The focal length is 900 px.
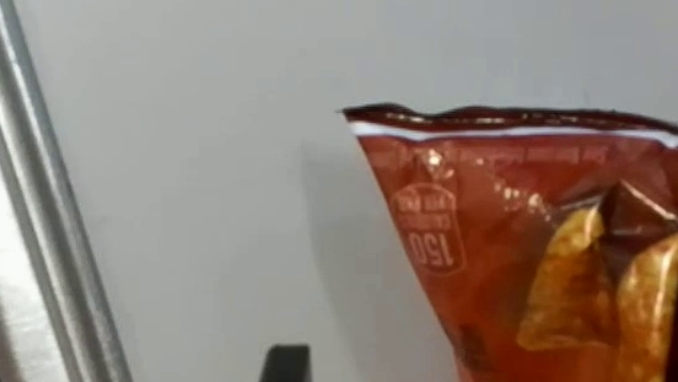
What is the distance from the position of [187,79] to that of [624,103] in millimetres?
100

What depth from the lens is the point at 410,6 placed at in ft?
0.68

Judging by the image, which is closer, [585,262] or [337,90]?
[585,262]

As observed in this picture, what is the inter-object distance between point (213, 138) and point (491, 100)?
0.215 ft

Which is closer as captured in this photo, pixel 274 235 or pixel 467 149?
pixel 467 149

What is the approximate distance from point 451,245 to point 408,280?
46 mm

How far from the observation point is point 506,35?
20.5 centimetres

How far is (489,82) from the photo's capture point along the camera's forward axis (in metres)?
0.21

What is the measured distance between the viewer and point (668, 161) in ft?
0.52

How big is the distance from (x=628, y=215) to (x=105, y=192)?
0.12 meters

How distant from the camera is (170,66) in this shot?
21.4 centimetres

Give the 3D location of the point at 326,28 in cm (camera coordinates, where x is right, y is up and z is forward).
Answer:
(-0.3, 3.6, 20.9)

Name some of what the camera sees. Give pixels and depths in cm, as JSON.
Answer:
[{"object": "crinkled red-orange snack bag", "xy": [572, 332], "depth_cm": 16.4}]

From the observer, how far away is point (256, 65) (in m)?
0.21

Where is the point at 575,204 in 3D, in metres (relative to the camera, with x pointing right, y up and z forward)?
(0.043, -0.002, 0.162)

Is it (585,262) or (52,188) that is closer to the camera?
(585,262)

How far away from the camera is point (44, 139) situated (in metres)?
0.22

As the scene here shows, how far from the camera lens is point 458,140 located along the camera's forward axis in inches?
6.73
